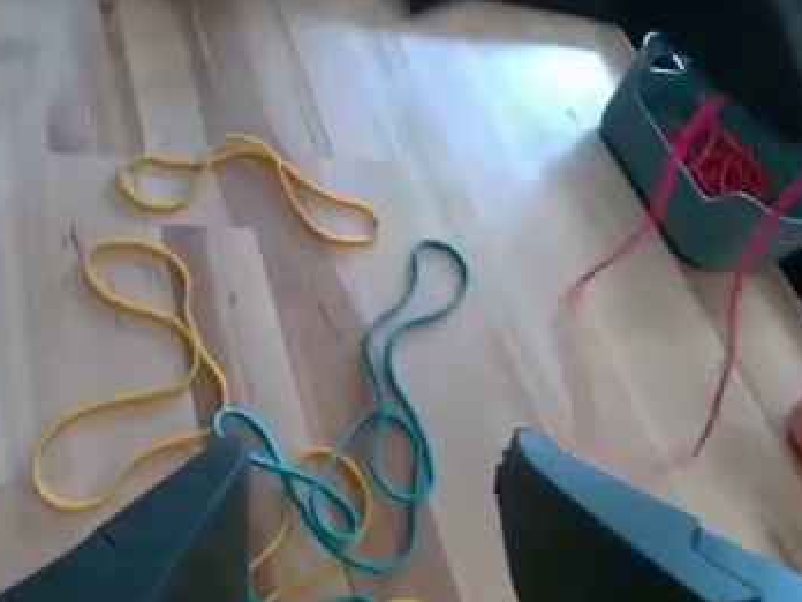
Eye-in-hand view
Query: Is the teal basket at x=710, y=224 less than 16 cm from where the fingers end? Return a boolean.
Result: False
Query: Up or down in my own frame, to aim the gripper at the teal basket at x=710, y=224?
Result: Down
